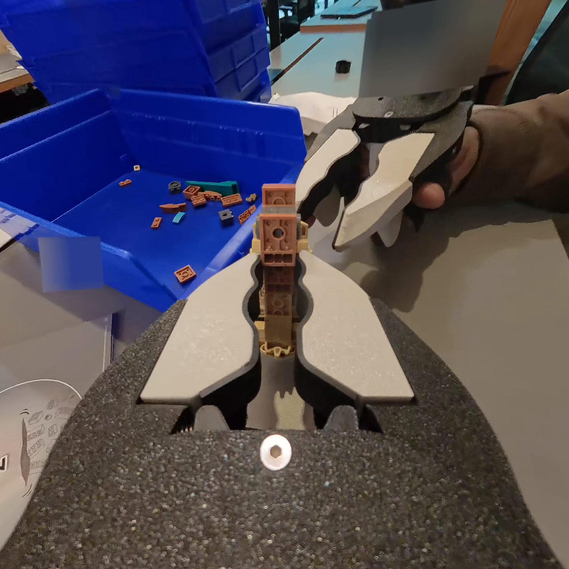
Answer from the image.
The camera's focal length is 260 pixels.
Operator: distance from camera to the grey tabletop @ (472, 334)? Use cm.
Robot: 20.7
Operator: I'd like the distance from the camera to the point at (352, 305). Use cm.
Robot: 9.2
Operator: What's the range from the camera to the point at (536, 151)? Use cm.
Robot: 23.5
